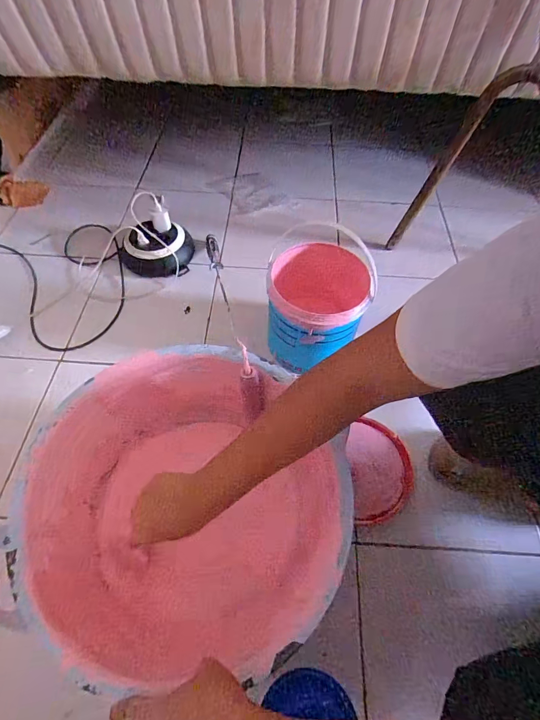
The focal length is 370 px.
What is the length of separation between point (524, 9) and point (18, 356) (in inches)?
44.56

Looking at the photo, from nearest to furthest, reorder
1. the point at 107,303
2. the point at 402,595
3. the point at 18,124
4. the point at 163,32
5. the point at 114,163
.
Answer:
the point at 402,595
the point at 163,32
the point at 107,303
the point at 18,124
the point at 114,163

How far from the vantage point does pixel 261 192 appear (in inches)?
44.24

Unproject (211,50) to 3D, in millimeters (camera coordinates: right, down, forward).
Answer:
(-110, -582, 695)

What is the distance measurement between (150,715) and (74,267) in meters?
0.891

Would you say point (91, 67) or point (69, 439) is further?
point (91, 67)

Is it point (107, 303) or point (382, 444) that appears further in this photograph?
point (107, 303)

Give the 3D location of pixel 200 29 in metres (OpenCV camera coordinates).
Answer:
(-0.122, -0.581, 0.650)

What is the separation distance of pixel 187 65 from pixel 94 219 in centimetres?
74.7

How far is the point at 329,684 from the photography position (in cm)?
37.9

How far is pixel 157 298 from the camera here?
2.872ft

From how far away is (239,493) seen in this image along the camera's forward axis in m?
0.439

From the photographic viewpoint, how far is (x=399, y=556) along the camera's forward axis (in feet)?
1.908

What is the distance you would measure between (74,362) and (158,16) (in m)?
0.646

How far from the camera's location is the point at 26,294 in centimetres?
88.7

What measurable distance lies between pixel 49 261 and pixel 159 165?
18.55 inches

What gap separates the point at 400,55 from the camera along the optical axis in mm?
688

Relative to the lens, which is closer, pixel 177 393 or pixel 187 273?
pixel 177 393

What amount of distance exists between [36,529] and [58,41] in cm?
81.5

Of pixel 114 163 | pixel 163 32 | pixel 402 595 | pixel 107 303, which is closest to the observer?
pixel 402 595

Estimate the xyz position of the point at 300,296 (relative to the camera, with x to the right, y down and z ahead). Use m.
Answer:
(0.068, -0.140, 0.821)

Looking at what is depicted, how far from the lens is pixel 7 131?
98.0cm

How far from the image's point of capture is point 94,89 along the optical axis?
2.973 feet
